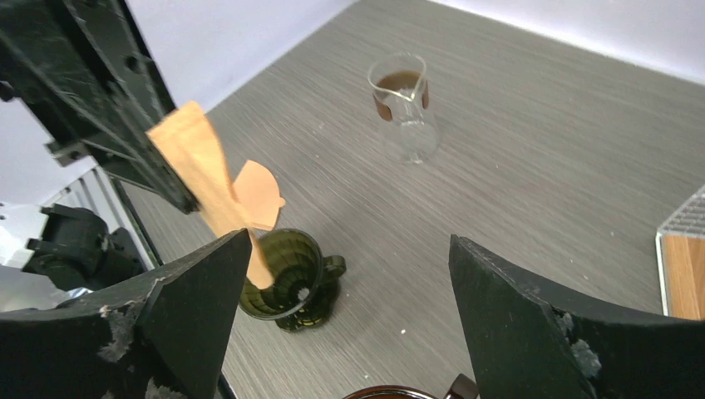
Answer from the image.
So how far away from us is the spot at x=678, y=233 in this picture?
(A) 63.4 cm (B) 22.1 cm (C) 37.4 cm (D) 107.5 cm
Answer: (C)
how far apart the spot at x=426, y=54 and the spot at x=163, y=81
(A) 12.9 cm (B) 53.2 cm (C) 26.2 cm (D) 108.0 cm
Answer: (B)
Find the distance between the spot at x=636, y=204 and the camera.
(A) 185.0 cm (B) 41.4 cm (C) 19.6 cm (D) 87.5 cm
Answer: (B)
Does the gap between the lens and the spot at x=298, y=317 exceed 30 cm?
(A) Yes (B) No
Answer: (A)
